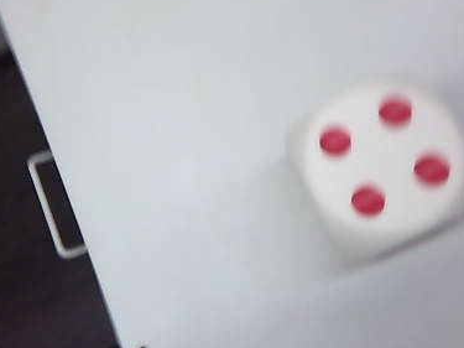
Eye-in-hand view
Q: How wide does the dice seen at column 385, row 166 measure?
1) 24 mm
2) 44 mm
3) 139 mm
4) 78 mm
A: 4
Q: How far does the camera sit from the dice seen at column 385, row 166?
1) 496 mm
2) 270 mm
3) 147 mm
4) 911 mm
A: 2
